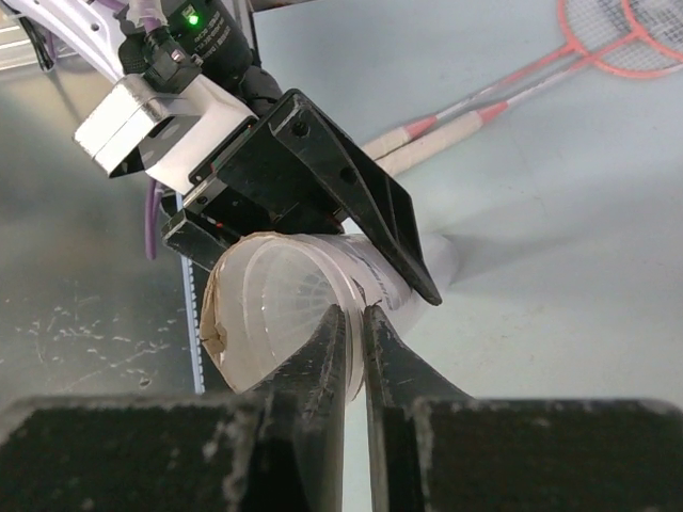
[INFO] the point at (321, 165) range from camera: 22.6 cm.
[INFO] the point at (69, 225) vs the point at (104, 139) nearer: The point at (104, 139).
[INFO] farther from lens, the point at (502, 188) or the point at (179, 113): The point at (502, 188).
[INFO] depth reading for the point at (573, 172): 56.1 cm.
[INFO] sensor-to-point at (376, 63) distance: 62.7 cm.
